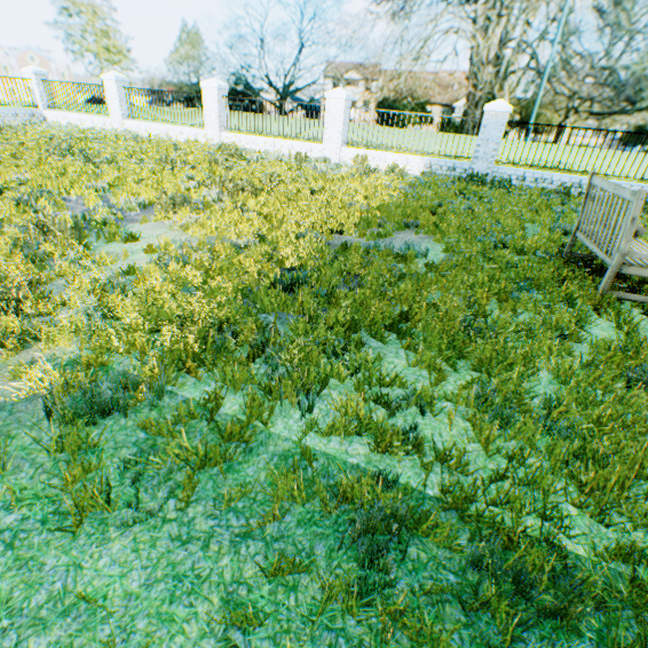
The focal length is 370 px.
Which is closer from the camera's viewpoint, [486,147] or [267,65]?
[486,147]

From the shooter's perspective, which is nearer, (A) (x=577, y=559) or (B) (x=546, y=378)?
(A) (x=577, y=559)

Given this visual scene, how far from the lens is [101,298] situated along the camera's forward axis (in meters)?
3.78

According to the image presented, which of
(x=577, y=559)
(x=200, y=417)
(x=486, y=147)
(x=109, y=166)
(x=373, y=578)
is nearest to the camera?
(x=373, y=578)

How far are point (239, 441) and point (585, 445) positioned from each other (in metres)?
2.33

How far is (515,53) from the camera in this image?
5199cm

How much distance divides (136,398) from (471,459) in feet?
7.79

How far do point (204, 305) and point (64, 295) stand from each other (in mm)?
1389

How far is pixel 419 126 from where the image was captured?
59.2 meters

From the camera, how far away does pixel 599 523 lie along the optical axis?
2.17m

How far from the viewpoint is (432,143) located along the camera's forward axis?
28.7 metres

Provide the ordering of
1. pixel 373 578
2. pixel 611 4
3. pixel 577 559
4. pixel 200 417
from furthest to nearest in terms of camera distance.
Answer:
pixel 611 4
pixel 200 417
pixel 577 559
pixel 373 578

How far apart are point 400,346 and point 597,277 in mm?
3446

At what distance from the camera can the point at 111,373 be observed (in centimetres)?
264

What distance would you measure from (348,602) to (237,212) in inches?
241

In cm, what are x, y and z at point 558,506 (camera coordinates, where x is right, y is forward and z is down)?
(131, 208, 102)

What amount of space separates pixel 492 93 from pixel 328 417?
224ft

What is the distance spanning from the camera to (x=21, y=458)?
219cm

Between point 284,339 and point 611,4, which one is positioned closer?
point 284,339

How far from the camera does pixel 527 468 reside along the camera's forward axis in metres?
2.47

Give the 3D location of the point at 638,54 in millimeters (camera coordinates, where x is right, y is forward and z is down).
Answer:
(40809, 48117, -35105)

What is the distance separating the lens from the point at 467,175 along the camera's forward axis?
480 inches

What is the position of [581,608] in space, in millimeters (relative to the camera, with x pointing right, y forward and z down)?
(1160, 1686, 1286)
